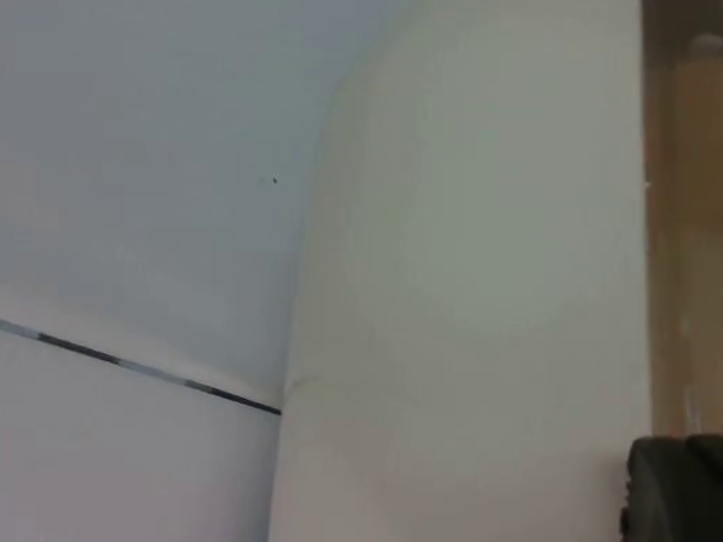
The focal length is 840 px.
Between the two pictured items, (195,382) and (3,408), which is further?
(195,382)

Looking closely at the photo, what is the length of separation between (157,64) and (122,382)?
14.0 centimetres

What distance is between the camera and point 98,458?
0.371 meters

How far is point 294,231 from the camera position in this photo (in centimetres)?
46.8

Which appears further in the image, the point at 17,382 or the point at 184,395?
the point at 184,395

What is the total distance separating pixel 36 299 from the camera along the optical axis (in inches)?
12.92

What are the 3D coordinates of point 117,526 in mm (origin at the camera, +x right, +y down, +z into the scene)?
(-111, 117, 388)

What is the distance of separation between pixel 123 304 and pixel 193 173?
69 mm

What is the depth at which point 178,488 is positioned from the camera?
42.0cm

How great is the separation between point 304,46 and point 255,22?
4.2 centimetres

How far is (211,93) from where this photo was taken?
39.1cm

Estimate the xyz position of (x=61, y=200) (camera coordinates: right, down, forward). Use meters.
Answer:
(-0.117, -0.027, 0.329)

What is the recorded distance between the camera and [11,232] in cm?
31.3

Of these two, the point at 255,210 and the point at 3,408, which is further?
the point at 255,210

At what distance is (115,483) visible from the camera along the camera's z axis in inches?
15.07

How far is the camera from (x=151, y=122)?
1.188 feet

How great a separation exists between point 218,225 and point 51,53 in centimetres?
12.3
